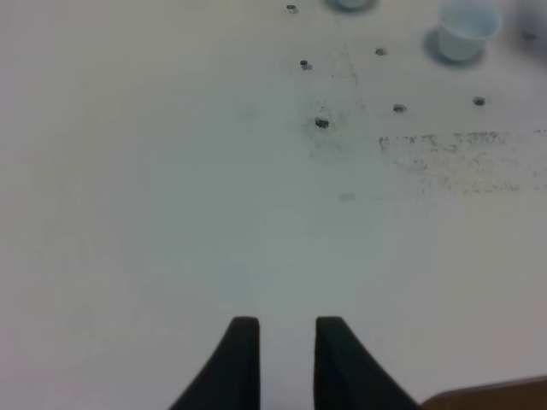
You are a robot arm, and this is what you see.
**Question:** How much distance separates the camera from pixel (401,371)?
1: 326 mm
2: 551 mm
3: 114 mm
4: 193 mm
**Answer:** 1

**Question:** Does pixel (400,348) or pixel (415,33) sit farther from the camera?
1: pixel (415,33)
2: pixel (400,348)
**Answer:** 1

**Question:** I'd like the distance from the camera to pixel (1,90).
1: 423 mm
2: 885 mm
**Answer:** 1

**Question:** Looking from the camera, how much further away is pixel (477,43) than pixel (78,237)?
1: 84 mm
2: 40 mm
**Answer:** 1

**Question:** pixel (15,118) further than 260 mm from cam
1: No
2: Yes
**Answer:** 2

